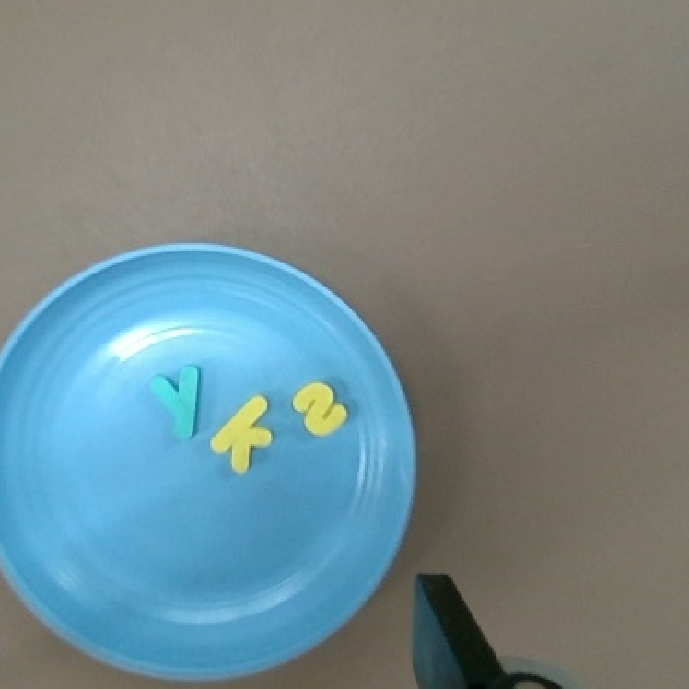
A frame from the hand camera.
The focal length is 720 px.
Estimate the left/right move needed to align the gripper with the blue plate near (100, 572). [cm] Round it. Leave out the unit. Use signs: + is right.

-6

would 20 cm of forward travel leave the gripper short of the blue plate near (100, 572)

no

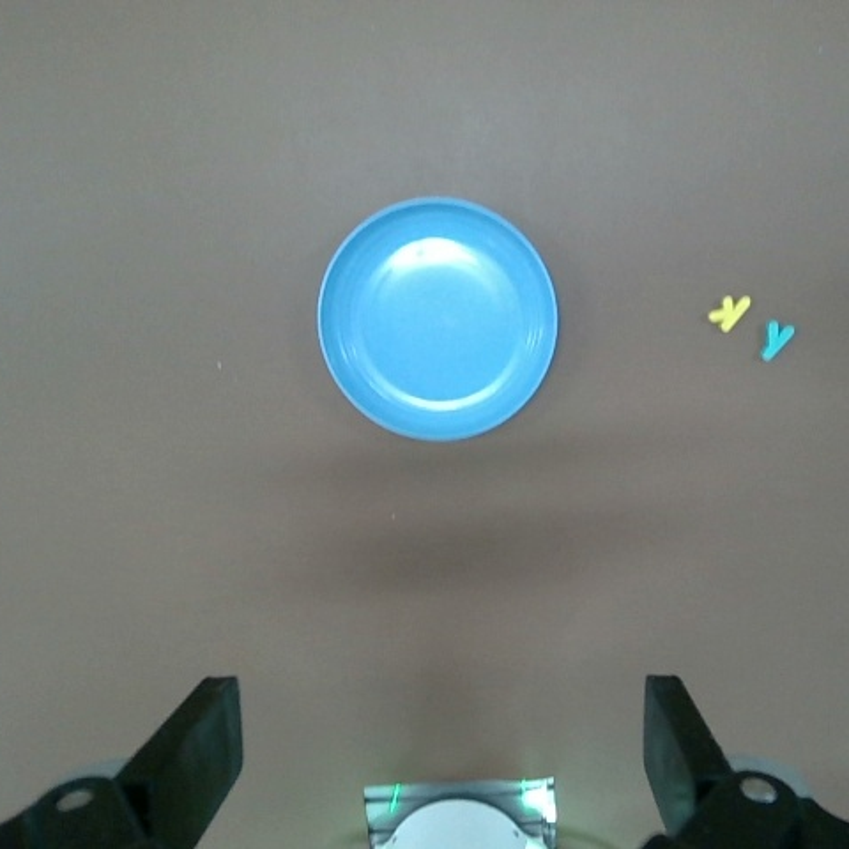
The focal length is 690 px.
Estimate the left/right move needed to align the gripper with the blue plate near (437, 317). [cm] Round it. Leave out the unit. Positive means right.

-3

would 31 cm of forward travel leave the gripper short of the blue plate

yes

